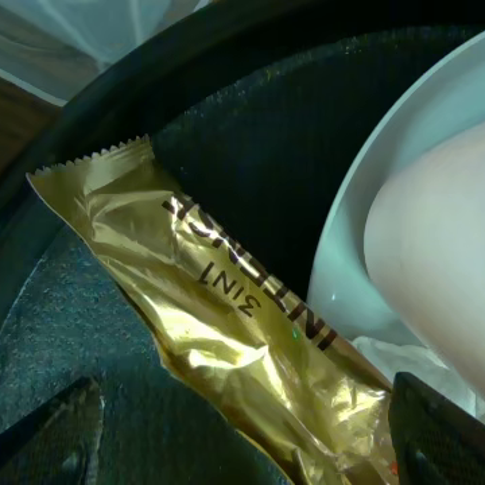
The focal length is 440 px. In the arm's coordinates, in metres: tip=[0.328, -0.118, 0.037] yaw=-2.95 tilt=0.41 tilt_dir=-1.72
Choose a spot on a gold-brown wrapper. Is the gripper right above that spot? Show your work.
Gold-brown wrapper: at (251, 349)
Where the gripper would land: (238, 373)
Offset right in the picture ≈ 0.003 m
Offset up in the picture ≈ 0.006 m
Picture right, in the arm's axes = (cos(yaw), sin(yaw)) = (cos(-2.95), sin(-2.95)) = (-0.982, -0.190)
Picture up, in the arm's axes = (-sin(yaw), cos(yaw)) = (0.190, -0.982)
Move = offset right × picture right + offset up × picture up = 0.003 × (-0.982, -0.190) + 0.006 × (0.190, -0.982) = (-0.002, -0.006) m
Goal = tip + move = (0.328, -0.118) + (-0.002, -0.006) = (0.326, -0.124) m
Distance to move = √((-0.002)² + (-0.006)²) = 0.006 m
Lined up (within 0.02 m)? 0.006 < 0.02, so yes
